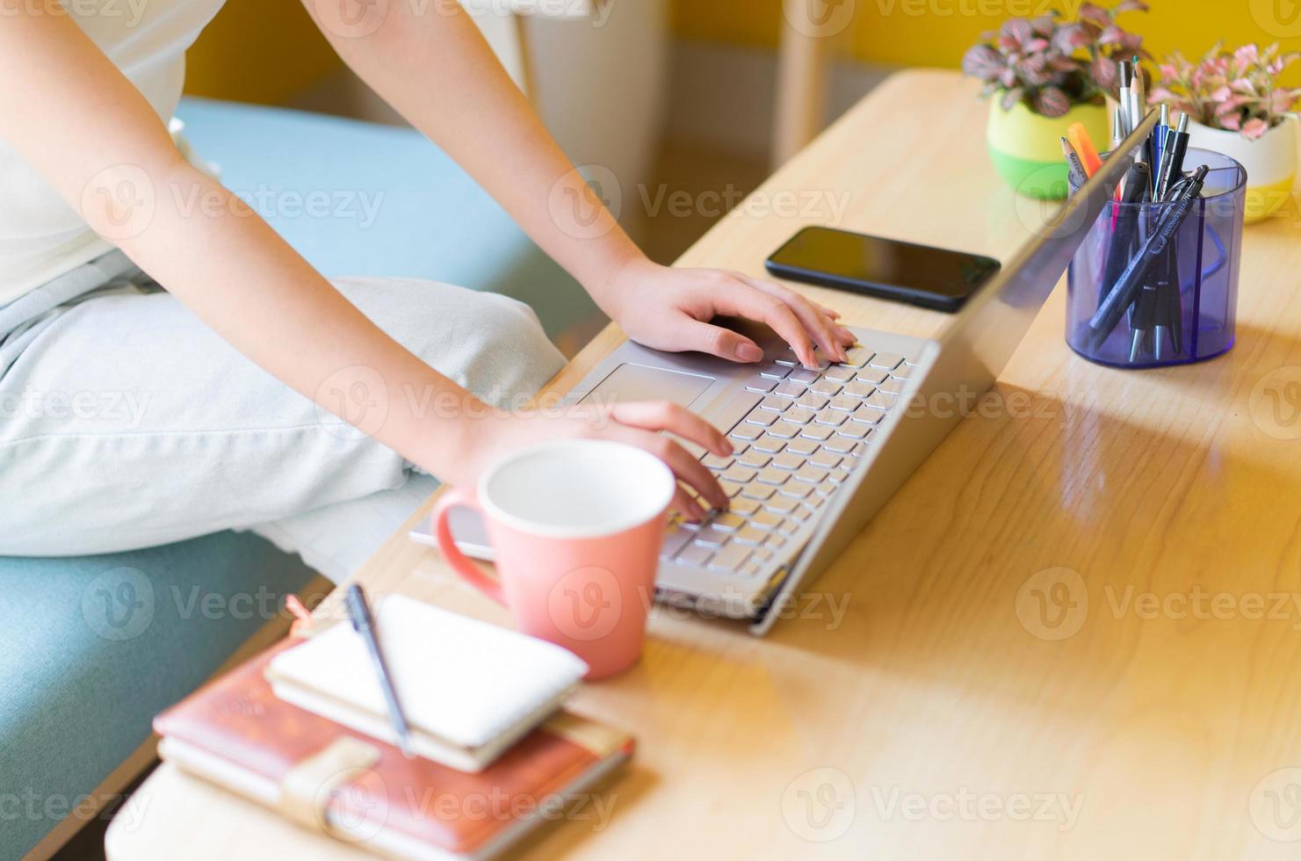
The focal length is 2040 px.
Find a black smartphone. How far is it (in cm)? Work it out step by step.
Pixel: (882, 267)
Opposite edges: (770, 256), (986, 280)
Apparent size = sqrt((986 - 770)^2 + (280 - 256)^2) = 217 px
Real size: about 13.5 cm
Distance from the camera = focal length * real size / apparent size = 2040 * 13.5 / 217 = 126.9 cm
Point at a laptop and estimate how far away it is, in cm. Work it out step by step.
Pixel: (822, 425)
Opposite edges: (479, 555), (1155, 119)
Apparent size = sqrt((1155 - 479)^2 + (555 - 119)^2) = 804 px
Real size: about 40.9 cm
Distance from the camera = focal length * real size / apparent size = 2040 * 40.9 / 804 = 103.8 cm
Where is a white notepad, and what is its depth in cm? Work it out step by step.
Pixel: (430, 682)
Opposite edges: (267, 669), (571, 692)
Apparent size = sqrt((571 - 267)^2 + (692 - 669)^2) = 305 px
Real size: about 13.3 cm
Distance from the camera = focal length * real size / apparent size = 2040 * 13.3 / 305 = 89.0 cm
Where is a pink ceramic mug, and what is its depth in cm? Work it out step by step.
Pixel: (570, 544)
Opposite edges: (526, 450), (627, 666)
Apparent size = sqrt((627 - 526)^2 + (666 - 450)^2) = 238 px
Real size: about 10.8 cm
Distance from the camera = focal length * real size / apparent size = 2040 * 10.8 / 238 = 92.6 cm
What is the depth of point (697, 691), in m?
0.924
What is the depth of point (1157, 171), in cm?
113.2
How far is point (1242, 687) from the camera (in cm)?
92.2
